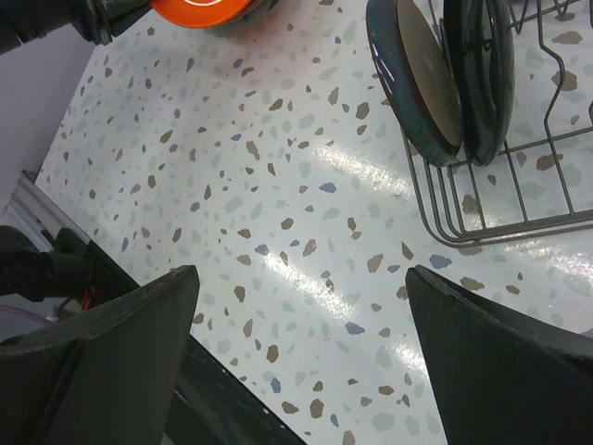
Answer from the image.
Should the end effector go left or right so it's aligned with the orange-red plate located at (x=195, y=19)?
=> left
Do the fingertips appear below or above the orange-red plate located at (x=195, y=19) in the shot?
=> below
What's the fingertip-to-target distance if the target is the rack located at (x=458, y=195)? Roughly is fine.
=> approx. 23 cm
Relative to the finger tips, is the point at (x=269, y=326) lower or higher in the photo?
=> lower
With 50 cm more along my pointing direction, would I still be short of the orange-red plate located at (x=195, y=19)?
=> nope
